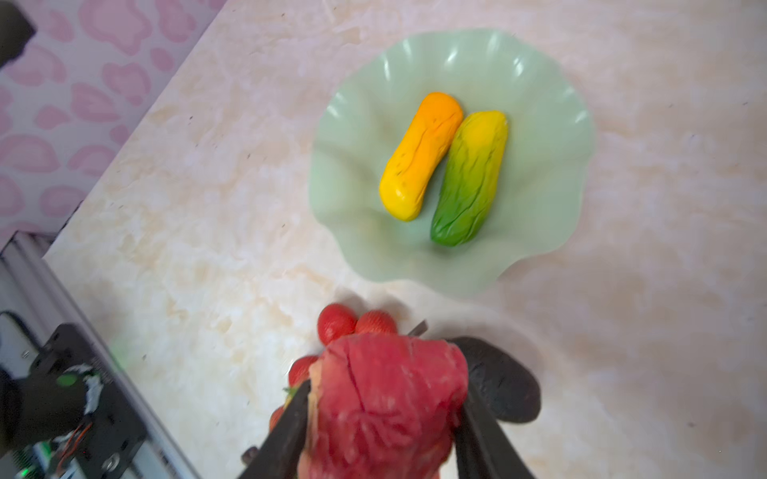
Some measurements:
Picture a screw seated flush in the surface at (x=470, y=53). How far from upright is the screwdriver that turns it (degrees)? 48 degrees.
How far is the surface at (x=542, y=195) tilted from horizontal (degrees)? 56 degrees.
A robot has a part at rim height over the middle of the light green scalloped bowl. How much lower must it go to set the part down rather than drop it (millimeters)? 56 millimeters.
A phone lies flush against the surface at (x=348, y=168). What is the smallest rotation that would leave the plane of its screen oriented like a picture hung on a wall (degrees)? 31 degrees.
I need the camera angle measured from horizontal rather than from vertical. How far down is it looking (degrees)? 70 degrees.
